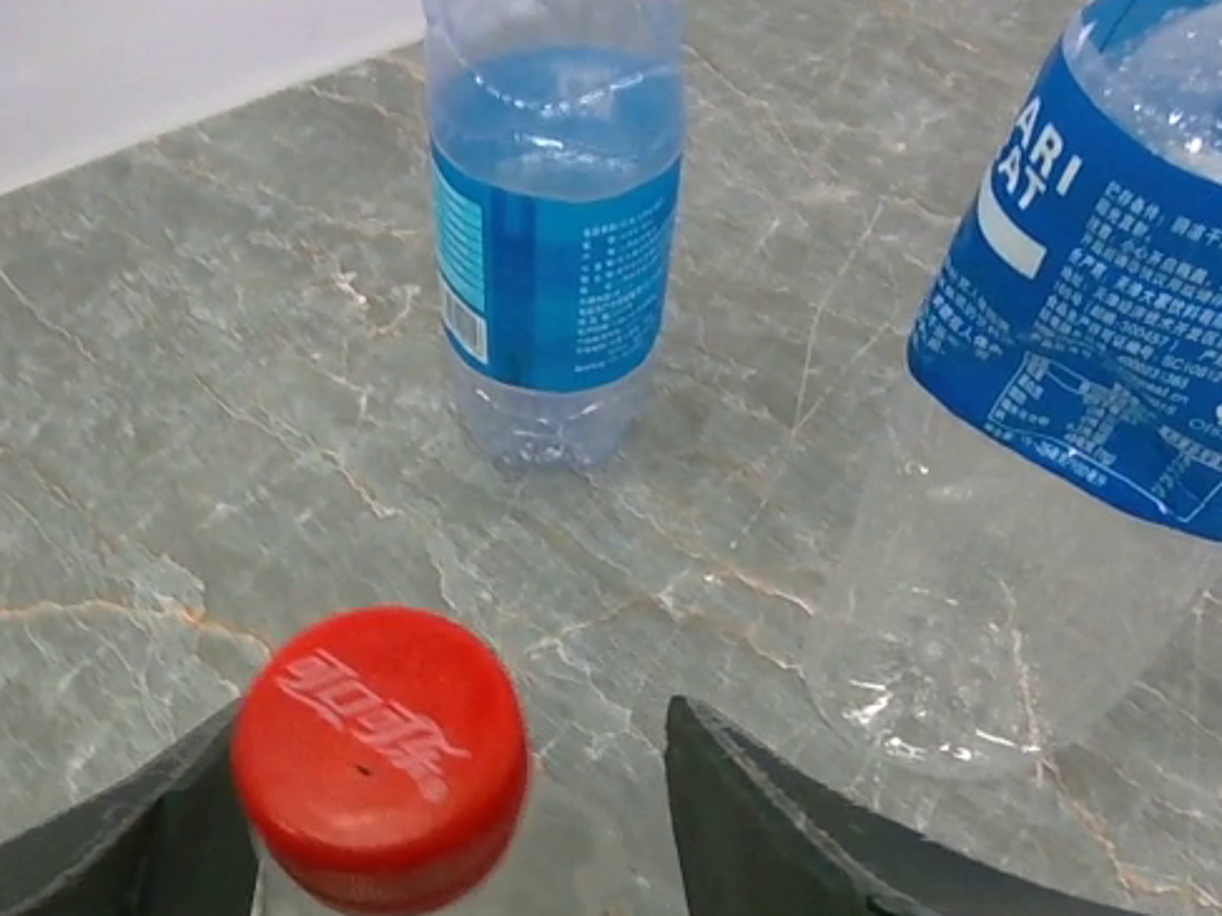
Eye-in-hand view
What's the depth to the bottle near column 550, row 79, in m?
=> Close to 0.203 m.
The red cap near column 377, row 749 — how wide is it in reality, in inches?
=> Maybe 1.3 in.
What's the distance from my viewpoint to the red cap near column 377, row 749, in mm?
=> Close to 109 mm.
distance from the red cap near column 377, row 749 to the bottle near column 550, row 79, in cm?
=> They're about 15.8 cm apart.
